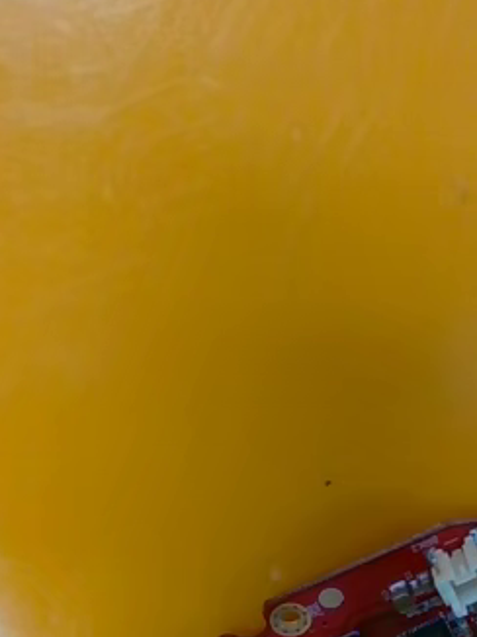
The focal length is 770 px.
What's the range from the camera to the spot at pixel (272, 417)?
10.8 cm

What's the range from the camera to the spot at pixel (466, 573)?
9.8 cm

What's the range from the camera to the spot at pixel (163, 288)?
10.3 cm

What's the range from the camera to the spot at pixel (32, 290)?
10.2 cm

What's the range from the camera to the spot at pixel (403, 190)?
10.3 cm

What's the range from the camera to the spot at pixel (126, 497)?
10.9 cm

